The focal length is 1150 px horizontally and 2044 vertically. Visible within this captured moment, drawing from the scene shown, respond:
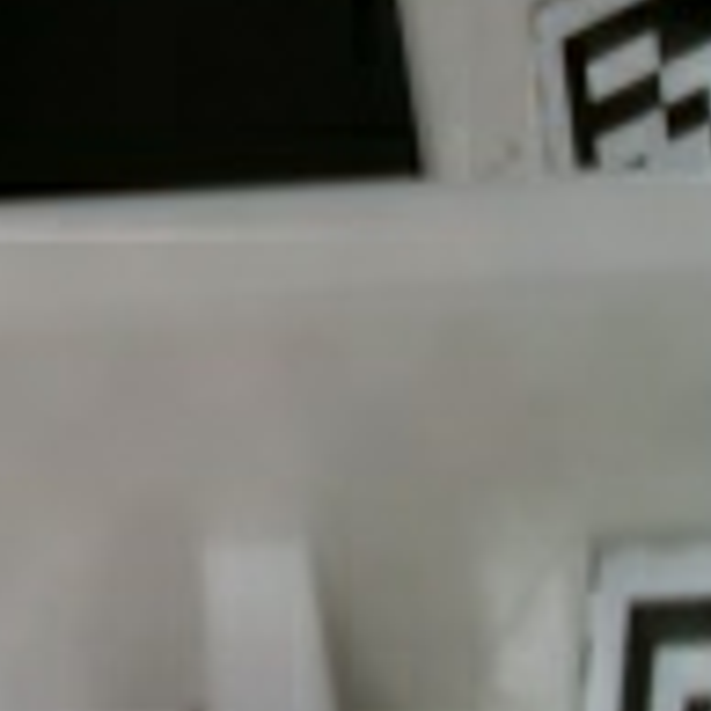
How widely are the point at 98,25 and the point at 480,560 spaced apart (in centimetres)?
7.5

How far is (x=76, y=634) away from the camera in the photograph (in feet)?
0.246

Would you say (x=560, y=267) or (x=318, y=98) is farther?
(x=318, y=98)

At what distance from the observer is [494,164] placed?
13.1cm

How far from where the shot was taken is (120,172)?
0.139 metres

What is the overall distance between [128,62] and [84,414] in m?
0.069

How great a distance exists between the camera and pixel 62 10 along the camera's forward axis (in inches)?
5.27

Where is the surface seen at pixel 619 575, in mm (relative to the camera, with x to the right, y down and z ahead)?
(17, 8, 80)

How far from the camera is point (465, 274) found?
0.074 meters

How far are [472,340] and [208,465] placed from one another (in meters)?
0.017

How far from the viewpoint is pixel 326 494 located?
0.248ft

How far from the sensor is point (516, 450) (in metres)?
0.077

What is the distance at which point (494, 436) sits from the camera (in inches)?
3.01

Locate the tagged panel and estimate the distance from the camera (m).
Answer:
[164, 414], 0.073 m

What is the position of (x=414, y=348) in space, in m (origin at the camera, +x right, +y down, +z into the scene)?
(0.004, 0.000, 0.074)

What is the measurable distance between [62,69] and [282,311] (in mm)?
72
